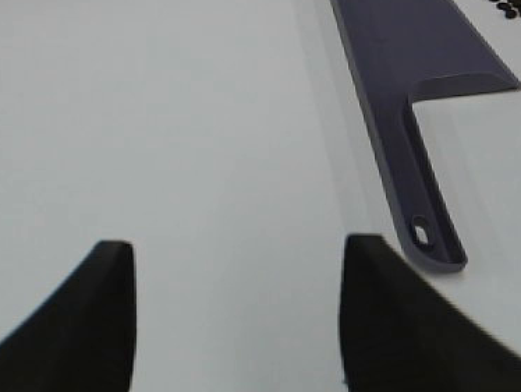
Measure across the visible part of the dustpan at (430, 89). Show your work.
True span ≈ 11.3 cm
Endpoints: (361, 110), (508, 67)
Span in pixels = √((508 - 361)² + (110 - 67)²) = 153 px
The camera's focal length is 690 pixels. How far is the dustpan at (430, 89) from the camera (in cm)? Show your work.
Distance from the camera = focal length · true span / span in pixels = 690 · 11.3 / 153 = 51.0 cm
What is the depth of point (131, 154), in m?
0.455
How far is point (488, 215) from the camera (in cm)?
40.8
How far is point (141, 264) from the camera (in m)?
0.399
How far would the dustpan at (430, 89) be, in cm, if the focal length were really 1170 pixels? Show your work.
Distance from the camera = focal length · true span / span in pixels = 1170 · 11.3 / 153 = 86.4 cm
